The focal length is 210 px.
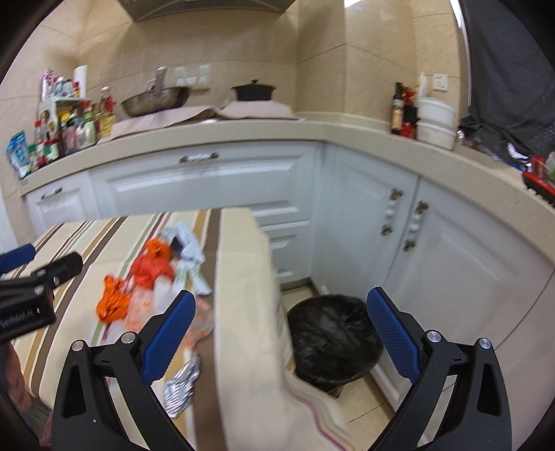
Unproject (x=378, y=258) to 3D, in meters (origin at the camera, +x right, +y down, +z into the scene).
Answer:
(0.262, 0.067, 0.525)

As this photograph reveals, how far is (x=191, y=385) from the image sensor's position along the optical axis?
0.548ft

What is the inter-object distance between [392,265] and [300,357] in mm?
341

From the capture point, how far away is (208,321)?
22.5 cm

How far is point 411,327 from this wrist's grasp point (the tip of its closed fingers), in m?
0.080

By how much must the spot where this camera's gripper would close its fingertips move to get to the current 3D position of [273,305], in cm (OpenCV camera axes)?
(-1.0, 6.5, 16.0)

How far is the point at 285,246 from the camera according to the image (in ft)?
2.826

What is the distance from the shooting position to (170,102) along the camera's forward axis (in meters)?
0.613

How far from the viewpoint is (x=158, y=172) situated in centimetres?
55.3

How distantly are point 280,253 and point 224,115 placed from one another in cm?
56.6

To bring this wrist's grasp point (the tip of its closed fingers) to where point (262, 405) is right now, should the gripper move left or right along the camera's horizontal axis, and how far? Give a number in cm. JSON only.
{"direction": "left", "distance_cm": 1.9}

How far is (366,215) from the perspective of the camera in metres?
0.550

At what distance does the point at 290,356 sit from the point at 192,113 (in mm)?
696

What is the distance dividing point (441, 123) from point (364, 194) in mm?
486

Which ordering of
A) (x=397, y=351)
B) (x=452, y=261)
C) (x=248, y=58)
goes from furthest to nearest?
1. (x=248, y=58)
2. (x=452, y=261)
3. (x=397, y=351)

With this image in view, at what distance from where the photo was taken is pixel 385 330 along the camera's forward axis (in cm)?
8.5

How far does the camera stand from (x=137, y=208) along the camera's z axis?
0.578m

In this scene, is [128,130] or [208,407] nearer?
[208,407]

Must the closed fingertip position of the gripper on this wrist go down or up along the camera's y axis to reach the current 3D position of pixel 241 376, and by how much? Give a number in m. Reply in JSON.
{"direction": "down", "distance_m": 0.114}

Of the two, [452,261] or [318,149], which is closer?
[452,261]

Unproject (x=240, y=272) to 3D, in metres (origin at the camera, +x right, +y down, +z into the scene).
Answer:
(-0.064, 0.061, 0.330)

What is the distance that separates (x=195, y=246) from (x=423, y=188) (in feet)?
1.496

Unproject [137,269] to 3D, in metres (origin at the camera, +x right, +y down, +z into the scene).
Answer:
(-0.225, 0.057, 0.279)

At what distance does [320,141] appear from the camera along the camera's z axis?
674 mm

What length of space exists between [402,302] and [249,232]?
1.334 feet

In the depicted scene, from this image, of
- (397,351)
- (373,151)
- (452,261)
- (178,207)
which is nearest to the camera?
(397,351)

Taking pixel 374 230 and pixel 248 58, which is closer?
pixel 374 230
